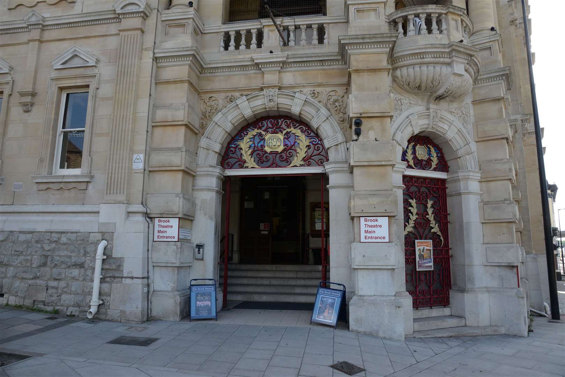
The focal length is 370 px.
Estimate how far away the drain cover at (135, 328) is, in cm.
702.7
